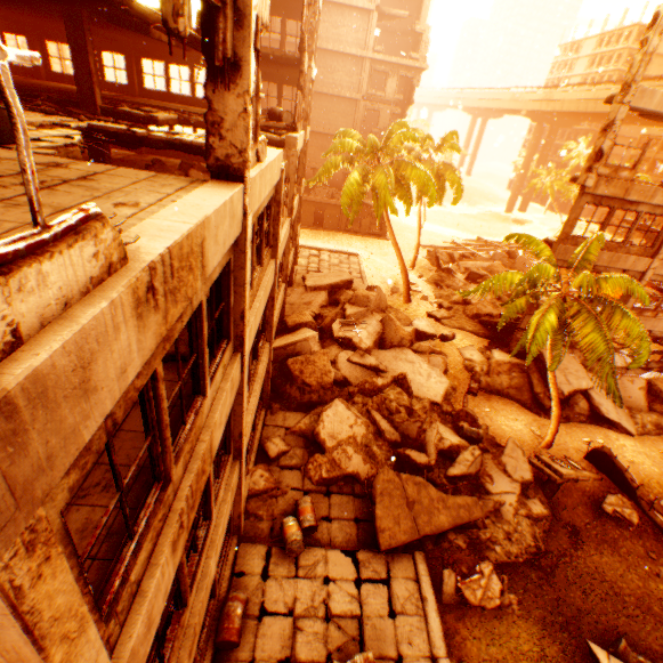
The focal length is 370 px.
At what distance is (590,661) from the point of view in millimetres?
9620

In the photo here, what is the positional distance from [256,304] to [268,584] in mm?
7199

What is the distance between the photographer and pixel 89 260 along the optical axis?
2.16 m

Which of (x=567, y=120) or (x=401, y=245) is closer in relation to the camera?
(x=401, y=245)

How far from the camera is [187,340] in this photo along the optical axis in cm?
679

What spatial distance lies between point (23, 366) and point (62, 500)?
1.01 m

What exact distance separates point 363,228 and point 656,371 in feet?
90.8

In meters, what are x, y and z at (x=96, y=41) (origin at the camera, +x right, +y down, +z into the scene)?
(-12.83, -15.86, 20.46)

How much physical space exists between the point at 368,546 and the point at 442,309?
54.0 ft

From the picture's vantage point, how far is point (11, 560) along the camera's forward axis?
1.64 m

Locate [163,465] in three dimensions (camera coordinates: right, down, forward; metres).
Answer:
(-1.79, 1.43, 3.97)

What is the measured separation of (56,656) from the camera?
2070mm

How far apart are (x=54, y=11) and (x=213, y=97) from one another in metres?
15.8

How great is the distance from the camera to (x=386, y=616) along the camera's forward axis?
9.13m

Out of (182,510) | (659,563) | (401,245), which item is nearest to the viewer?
(182,510)

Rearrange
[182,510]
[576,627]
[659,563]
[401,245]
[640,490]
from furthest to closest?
[401,245], [640,490], [659,563], [576,627], [182,510]

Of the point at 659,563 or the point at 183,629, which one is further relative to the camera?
the point at 659,563

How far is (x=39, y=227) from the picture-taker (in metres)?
1.86

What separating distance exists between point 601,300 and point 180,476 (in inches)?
555

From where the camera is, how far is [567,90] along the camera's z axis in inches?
2088

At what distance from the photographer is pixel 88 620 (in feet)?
7.80

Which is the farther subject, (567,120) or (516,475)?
(567,120)

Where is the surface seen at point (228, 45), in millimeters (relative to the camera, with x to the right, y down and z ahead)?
(-1209, -3389, 4369)
